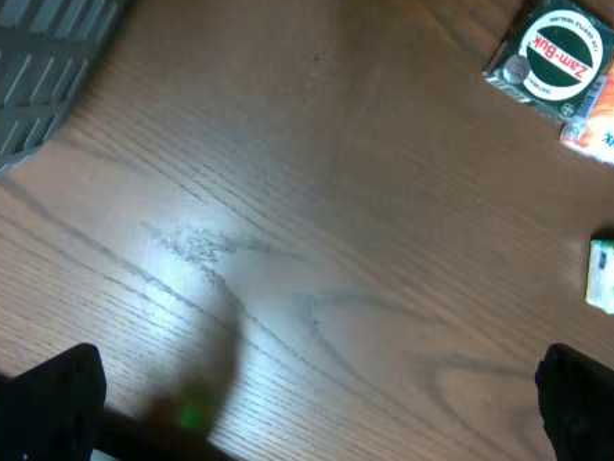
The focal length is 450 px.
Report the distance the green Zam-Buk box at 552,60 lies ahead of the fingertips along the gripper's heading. 23.3 cm
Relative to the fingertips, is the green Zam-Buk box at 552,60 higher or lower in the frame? Higher
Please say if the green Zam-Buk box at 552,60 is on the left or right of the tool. Right
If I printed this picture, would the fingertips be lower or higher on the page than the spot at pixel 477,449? Higher
